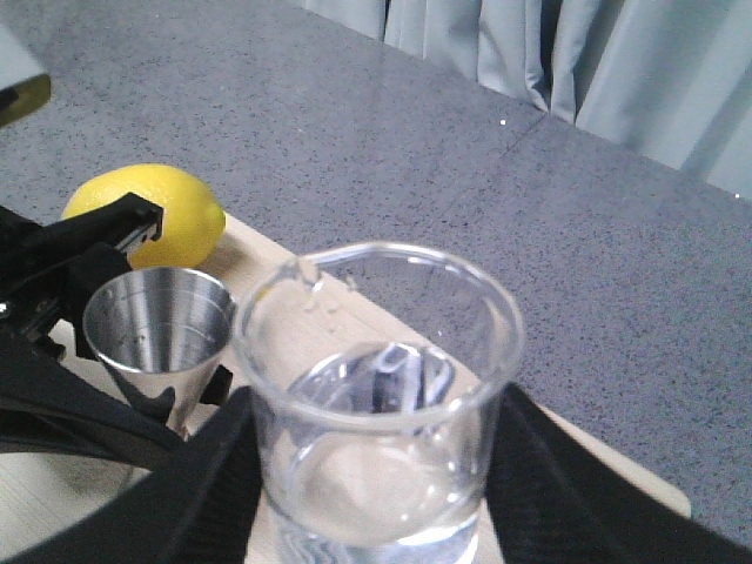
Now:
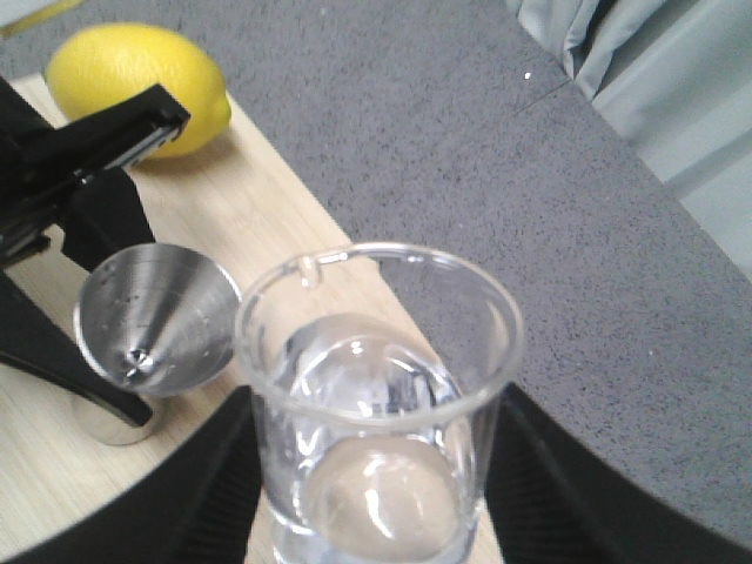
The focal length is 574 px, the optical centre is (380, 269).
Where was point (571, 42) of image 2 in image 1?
[532, 80]
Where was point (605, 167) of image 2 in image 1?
[611, 172]
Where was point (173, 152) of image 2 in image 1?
[180, 263]
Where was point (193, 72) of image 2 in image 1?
[178, 186]
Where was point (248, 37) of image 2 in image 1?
[238, 169]
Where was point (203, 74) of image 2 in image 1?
[188, 187]
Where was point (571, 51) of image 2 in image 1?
[535, 87]
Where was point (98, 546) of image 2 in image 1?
on the gripper
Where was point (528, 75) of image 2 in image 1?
[503, 122]
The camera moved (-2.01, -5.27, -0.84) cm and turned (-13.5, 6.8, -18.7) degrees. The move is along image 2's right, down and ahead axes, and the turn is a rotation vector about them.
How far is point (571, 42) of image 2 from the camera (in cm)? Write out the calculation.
In image 1: (532, 80)
Lens distortion: small
With the camera's turn undone = (532, 80) rotated by (13.5, -6.8, 18.7) degrees = (552, -19)
Disparity in y = -19 - 42 = -61 px
Pixels from centre = -19 - 269 = -288 px
Depth = (focal length * move down - pixels from centre * move ahead) / disparity = (574 * (-5.27) - (-288) * (-0.84)) / (-61) = (-3024.98 - 241.92) / (-61) = -3266.9 / (-61) = 53.6 cm
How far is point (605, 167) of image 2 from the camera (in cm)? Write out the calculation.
In image 1: (611, 172)
Lens distortion: small
With the camera's turn undone = (611, 172) rotated by (13.5, -6.8, 18.7) degrees = (587, 106)
Disparity in y = 106 - 167 = -61 px
Pixels from centre = 106 - 269 = -163 px
Depth = (focal length * move down - pixels from centre * move ahead) / disparity = (574 * (-5.27) - (-163) * (-0.84)) / (-61) = (-3024.98 - 136.92) / (-61) = -3161.9 / (-61) = 51.8 cm
